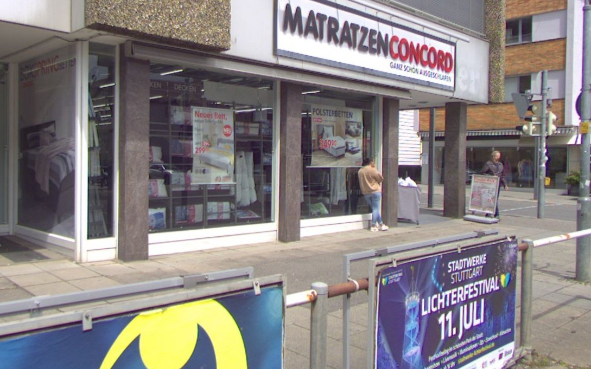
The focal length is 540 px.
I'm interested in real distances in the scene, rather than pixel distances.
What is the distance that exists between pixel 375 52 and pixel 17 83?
6590 mm

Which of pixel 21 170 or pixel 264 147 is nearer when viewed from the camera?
pixel 21 170

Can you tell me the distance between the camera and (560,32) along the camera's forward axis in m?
28.0

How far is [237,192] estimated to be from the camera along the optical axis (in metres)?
9.91

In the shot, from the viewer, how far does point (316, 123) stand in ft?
34.4

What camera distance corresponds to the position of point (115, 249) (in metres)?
7.17

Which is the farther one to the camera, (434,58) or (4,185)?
(434,58)

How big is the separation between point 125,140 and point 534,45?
1040 inches

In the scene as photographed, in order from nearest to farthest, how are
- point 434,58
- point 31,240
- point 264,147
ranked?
point 31,240 → point 264,147 → point 434,58

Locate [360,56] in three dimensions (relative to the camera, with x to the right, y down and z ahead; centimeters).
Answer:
(118, -230, 1029)

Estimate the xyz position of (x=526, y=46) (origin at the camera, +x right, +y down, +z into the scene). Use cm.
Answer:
(1127, -664, 2886)

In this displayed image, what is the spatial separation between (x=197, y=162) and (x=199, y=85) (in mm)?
1517

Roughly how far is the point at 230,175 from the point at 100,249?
3365 millimetres

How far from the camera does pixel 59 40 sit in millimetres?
6865

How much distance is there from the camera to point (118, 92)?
7.05m

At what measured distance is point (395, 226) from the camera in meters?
11.8

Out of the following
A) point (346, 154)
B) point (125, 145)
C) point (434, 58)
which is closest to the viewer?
point (125, 145)

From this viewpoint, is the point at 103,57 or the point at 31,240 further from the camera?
the point at 103,57

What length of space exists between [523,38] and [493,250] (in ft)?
74.3

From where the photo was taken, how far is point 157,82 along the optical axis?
859 centimetres

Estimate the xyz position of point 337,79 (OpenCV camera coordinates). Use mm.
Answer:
(742, -1846, 10009)

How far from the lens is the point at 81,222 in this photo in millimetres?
6783

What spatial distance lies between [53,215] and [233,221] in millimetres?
3432
